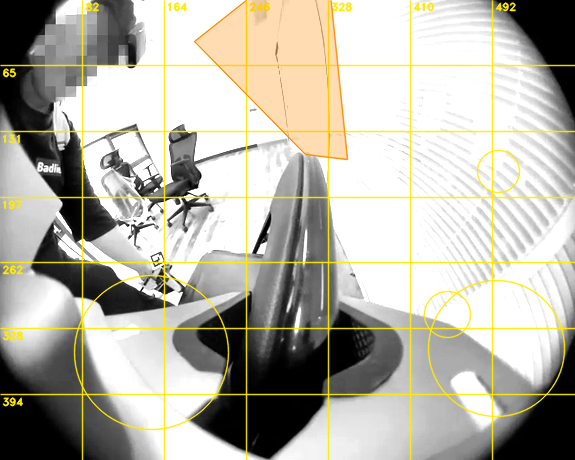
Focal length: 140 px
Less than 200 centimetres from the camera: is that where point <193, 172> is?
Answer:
Yes
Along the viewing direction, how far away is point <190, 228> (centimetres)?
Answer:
145 centimetres
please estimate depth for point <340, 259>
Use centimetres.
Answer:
92 centimetres
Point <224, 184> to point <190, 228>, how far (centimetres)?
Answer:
108 centimetres
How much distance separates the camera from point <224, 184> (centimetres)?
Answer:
221 centimetres
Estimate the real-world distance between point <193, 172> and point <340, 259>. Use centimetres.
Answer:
187 centimetres
